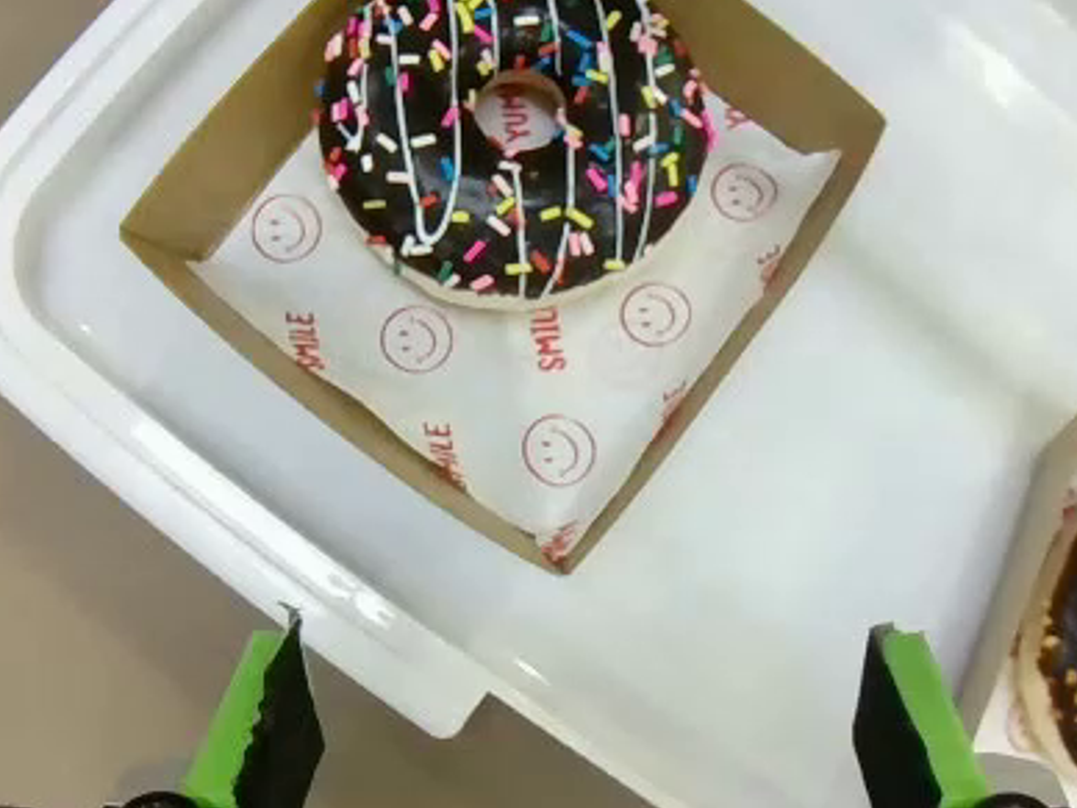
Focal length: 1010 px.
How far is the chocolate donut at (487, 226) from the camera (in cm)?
23.7
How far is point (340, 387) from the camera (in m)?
0.241
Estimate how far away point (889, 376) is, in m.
0.265
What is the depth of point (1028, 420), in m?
0.269
